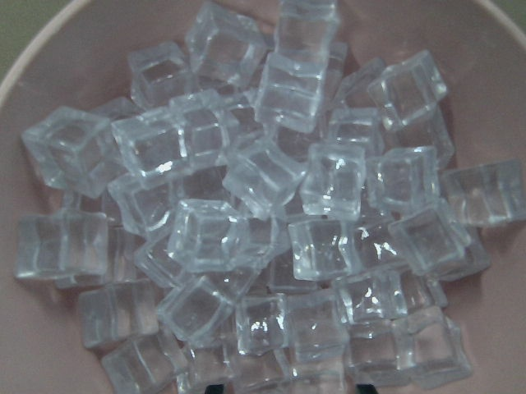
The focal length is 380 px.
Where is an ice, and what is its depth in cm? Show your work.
Pixel: (117, 311)
Edge pixels: (80, 319), (155, 309)
Size in pixels = √((155 − 80)² + (319 − 309)²) = 76 px
Physical size ≈ 3.0 cm
Depth = focal length × physical size / size in pixels = 380 × 3.0 / 76 = 15.0 cm
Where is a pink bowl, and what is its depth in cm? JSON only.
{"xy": [71, 66], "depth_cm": 14.0}
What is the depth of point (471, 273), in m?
0.164
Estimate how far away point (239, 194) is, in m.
0.154
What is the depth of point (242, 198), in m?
0.154
